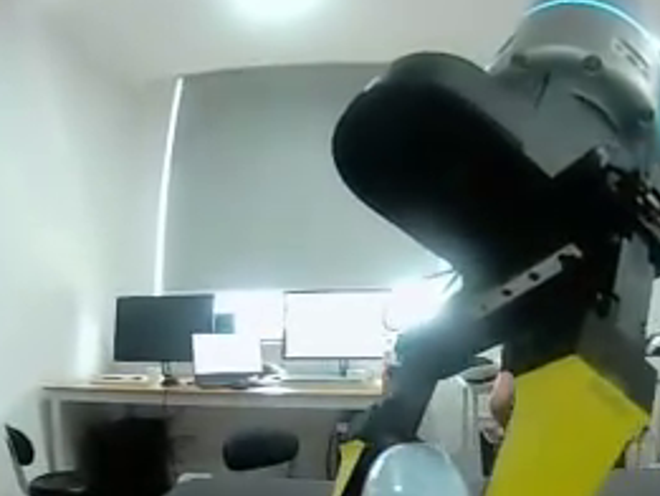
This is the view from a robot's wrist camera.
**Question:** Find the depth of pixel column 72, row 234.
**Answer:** Its depth is about 2.48 metres.

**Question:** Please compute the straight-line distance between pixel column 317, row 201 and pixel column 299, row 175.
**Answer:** Around 0.18 metres, point to point.

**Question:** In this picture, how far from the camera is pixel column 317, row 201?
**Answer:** Roughly 2.82 metres.

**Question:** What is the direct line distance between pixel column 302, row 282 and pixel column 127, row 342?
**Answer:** 0.94 metres or so.

